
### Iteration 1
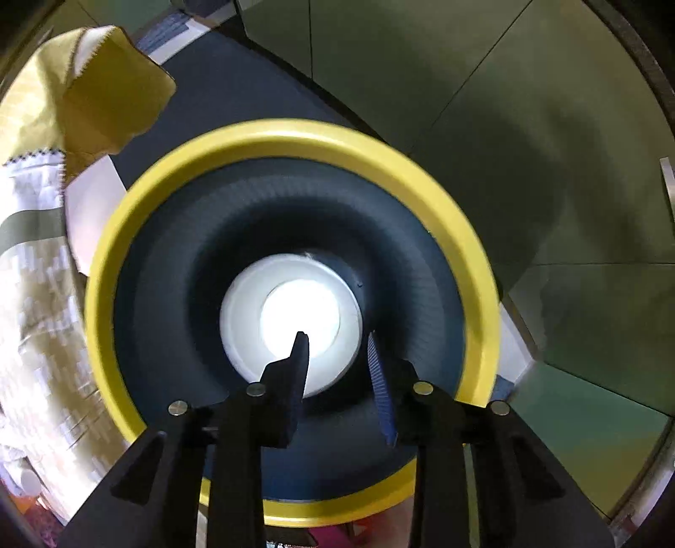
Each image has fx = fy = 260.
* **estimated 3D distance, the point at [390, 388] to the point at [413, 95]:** 50.5 cm

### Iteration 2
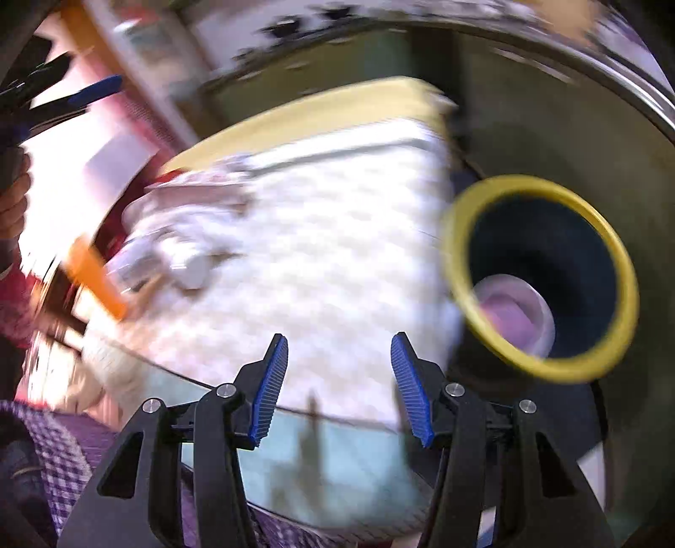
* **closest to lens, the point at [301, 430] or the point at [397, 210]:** the point at [301, 430]

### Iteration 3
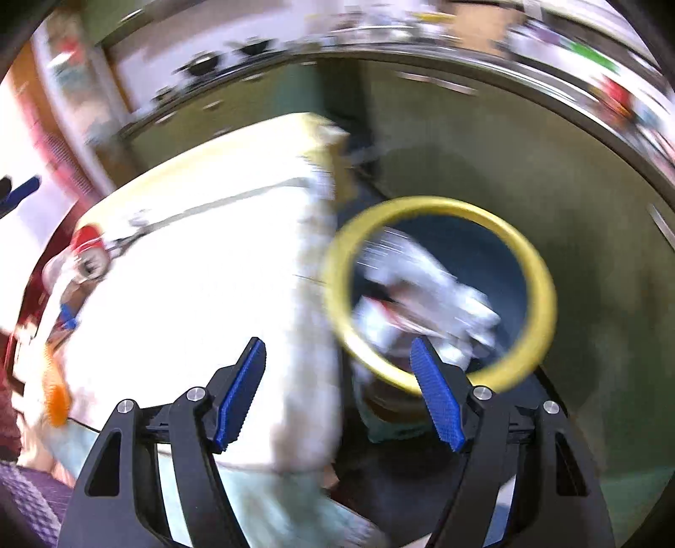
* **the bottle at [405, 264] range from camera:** 25.9 cm
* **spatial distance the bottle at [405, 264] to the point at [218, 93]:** 177.6 cm
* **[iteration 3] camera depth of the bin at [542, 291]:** 20.0 cm
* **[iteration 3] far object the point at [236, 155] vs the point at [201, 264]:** the point at [236, 155]
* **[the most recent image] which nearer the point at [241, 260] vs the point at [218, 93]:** the point at [241, 260]
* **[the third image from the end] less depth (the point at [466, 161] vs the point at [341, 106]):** the point at [466, 161]
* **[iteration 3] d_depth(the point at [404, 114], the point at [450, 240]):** 45.5 cm
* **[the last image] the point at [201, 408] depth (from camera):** 6.8 cm
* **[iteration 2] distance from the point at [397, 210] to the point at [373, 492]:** 22.3 cm
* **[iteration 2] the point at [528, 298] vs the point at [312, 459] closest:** the point at [312, 459]
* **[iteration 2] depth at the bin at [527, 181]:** 23.8 cm
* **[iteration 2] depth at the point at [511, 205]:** 25.6 cm
